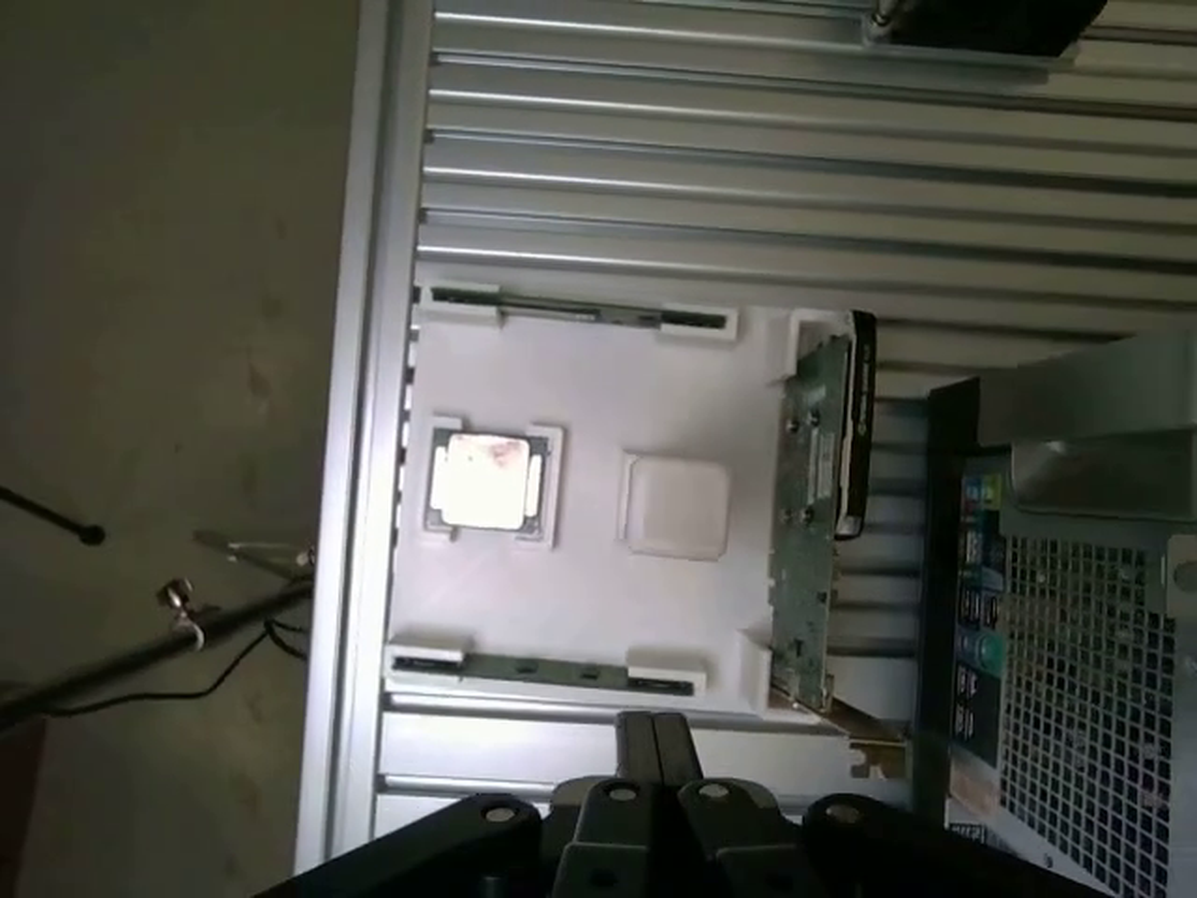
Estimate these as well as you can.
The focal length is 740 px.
[request] In the camera view, does sliding the circuit card located at (816, 506) toward the ram mean moving it left or right?
[reply] left
[request] If crop_x is updated from the square silver processor chip located at (489, 483)'s center x to the circuit card located at (816, 506)'s center x, does the crop move toward the right or left?
[reply] right
